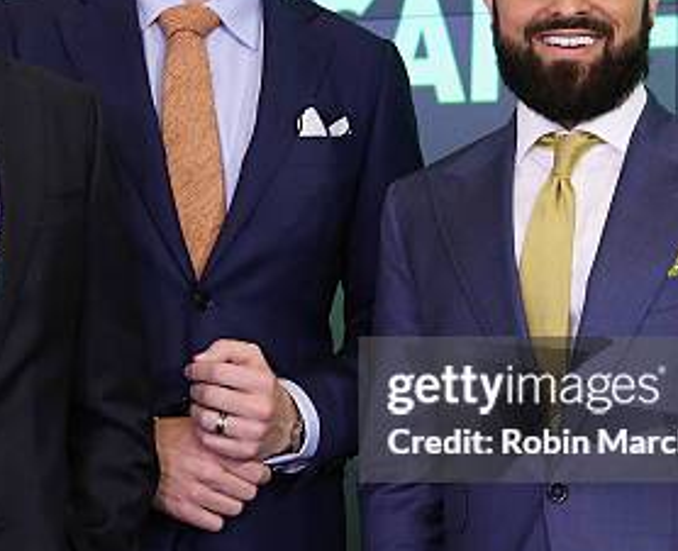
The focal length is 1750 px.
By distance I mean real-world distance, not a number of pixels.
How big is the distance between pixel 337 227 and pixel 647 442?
54cm

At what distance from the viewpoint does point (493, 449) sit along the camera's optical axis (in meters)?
2.04

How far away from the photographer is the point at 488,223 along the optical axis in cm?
210

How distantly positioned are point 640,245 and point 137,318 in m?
0.57

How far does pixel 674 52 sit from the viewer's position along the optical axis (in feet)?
12.5

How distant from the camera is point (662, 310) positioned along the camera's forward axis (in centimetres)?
196

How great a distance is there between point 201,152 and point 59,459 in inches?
23.1

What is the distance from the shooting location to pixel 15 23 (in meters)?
2.34

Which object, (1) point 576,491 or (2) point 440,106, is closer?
(1) point 576,491

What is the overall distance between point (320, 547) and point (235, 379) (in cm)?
36

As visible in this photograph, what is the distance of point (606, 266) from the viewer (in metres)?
2.00

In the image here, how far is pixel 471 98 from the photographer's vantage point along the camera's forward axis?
4008 millimetres

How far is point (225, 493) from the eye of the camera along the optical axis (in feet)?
7.07

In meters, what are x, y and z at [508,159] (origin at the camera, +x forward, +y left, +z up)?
(2.16, -0.21, 0.14)

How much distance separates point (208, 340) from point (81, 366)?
0.33 meters

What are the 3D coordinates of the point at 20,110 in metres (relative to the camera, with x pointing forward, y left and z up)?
(1.86, 0.34, 0.18)

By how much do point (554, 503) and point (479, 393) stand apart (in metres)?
0.15

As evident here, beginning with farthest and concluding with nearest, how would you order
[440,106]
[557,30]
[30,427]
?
[440,106]
[557,30]
[30,427]

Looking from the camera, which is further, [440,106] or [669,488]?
[440,106]

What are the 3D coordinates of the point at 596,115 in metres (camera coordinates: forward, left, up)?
(2.10, -0.31, 0.19)

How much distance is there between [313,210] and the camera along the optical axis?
226cm

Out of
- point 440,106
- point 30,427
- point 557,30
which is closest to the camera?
point 30,427
